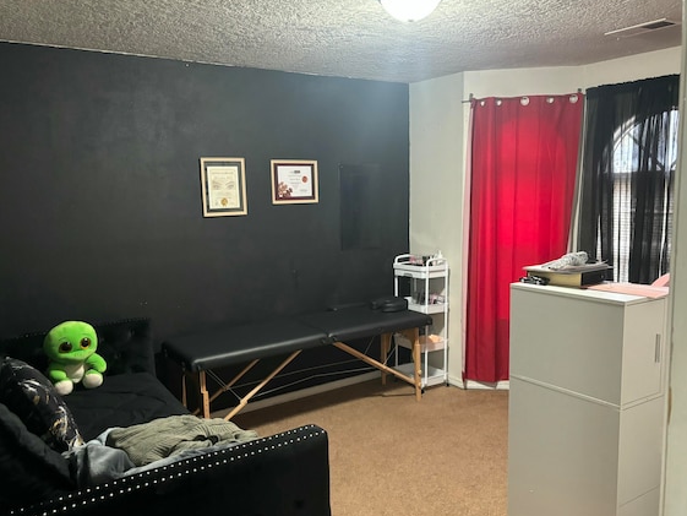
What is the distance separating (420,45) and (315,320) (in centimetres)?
186

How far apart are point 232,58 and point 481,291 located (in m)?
2.30

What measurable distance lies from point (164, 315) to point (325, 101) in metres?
1.85

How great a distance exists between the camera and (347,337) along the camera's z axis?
366cm

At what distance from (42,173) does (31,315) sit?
2.59 ft

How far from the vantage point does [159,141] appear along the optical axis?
3.54 metres

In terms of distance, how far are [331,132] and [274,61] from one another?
0.72 metres

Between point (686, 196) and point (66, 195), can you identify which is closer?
point (686, 196)

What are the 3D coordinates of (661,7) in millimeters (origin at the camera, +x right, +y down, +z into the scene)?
(1447, -1135, 2578)

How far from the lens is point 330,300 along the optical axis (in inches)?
168

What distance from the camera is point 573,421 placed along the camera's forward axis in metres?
1.99

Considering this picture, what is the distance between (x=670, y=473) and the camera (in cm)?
51

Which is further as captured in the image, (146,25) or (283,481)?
(146,25)

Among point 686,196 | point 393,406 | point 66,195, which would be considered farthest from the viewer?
point 393,406

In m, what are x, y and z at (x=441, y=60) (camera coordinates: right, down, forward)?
(0.62, -1.25, 3.65)

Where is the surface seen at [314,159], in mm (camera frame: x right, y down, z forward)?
(-207, -697, 4105)

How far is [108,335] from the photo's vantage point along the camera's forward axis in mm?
3275

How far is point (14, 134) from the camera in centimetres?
314

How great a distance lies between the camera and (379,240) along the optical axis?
4469 millimetres

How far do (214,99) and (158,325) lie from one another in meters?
1.47

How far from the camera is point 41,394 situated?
203 cm

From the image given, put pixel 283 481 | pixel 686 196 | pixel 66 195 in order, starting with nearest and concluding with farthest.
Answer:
pixel 686 196 < pixel 283 481 < pixel 66 195

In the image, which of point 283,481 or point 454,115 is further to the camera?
point 454,115
